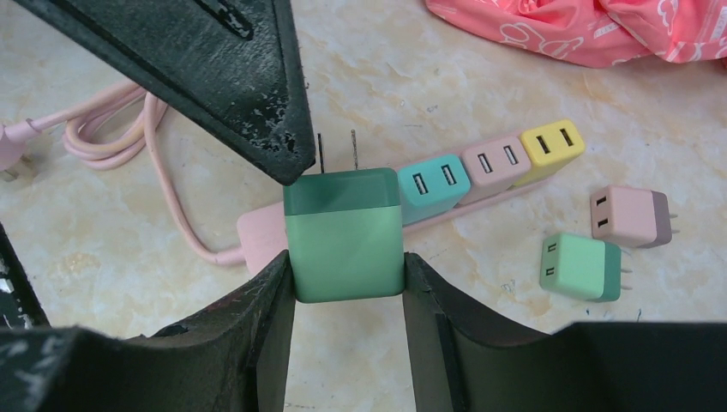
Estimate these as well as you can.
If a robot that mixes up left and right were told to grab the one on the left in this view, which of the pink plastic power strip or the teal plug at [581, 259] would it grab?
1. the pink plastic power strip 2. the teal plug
2
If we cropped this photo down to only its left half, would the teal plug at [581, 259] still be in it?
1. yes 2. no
2
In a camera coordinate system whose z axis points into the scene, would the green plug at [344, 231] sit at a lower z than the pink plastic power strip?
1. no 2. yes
2
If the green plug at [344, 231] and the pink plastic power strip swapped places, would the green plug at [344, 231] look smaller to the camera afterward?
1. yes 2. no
1
